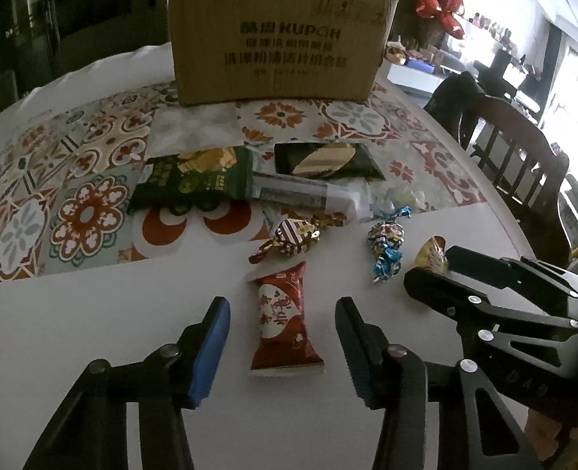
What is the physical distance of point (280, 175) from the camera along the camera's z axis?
17.1cm

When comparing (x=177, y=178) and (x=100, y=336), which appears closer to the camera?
(x=100, y=336)

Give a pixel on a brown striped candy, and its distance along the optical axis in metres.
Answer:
(292, 240), 0.141 metres

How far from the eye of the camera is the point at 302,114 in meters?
0.251

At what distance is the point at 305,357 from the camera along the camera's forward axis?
0.351 feet

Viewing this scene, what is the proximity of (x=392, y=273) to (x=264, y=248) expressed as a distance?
7.7cm

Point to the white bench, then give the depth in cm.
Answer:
(78, 329), 10.7 cm

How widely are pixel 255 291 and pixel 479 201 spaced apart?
24.6 cm

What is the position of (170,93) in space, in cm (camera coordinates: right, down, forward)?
(-14.8, -17.8, 26.1)

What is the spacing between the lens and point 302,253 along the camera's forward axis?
156 mm

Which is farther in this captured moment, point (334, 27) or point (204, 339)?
point (334, 27)

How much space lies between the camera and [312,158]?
0.191 metres

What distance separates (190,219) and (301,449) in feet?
0.501

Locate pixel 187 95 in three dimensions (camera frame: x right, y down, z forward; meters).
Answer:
(-0.106, -0.148, 0.226)

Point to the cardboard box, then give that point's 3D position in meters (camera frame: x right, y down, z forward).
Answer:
(277,63), at (-0.011, -0.177, 0.221)

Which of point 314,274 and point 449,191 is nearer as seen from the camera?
point 314,274

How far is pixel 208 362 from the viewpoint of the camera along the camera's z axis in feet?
0.263

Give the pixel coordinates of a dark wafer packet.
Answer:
(327, 161)

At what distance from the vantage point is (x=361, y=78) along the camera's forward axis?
0.254 m

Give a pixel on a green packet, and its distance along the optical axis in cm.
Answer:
[194,180], 15.5 cm

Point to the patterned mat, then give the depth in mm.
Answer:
[78,188], 164 mm

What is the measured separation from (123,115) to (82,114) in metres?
0.089

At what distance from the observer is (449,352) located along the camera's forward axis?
0.129m
